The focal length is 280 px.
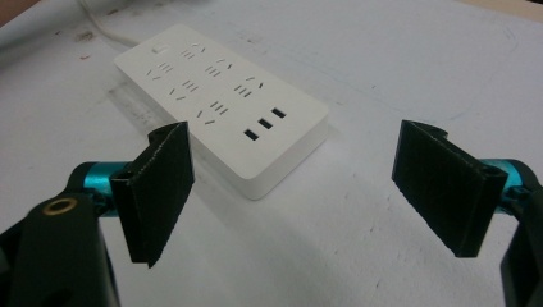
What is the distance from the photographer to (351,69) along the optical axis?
27.4 cm

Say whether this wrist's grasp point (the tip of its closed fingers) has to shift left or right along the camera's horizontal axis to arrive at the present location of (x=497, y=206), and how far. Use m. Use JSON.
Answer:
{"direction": "right", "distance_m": 0.055}

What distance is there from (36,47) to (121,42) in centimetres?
12.4

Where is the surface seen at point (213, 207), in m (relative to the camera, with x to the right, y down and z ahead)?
(-0.042, 0.039, 0.200)

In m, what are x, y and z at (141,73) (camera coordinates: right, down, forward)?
(-0.122, -0.075, 0.262)

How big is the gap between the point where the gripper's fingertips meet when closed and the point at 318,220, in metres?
0.086

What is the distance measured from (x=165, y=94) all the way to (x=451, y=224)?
0.224m

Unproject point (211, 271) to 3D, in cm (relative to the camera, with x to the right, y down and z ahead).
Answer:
(-3.7, 7.4, 17.3)

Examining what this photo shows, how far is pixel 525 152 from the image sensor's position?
198 millimetres

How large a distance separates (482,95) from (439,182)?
0.204 m

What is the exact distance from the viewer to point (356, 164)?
0.684 ft

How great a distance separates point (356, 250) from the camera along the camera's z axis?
171 mm

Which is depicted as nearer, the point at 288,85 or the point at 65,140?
the point at 288,85

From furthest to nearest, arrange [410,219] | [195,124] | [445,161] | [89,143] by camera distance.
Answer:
[89,143]
[195,124]
[410,219]
[445,161]

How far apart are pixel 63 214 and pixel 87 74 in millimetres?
325

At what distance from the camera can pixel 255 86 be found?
0.753 feet

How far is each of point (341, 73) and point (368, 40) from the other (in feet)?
0.211

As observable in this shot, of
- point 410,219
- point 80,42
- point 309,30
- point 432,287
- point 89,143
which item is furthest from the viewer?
point 80,42

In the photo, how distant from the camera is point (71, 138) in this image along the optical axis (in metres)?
0.261

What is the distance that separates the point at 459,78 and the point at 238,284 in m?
0.254

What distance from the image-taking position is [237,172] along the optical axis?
18.1 cm

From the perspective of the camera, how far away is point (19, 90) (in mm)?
319

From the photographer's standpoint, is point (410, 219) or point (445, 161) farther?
point (410, 219)

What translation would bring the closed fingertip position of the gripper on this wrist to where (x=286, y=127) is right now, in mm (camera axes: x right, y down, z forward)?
(2, -25, 86)

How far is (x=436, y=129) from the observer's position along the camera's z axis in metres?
0.097

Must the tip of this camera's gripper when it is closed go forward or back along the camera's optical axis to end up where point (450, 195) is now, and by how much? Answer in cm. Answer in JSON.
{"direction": "back", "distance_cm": 3.0}
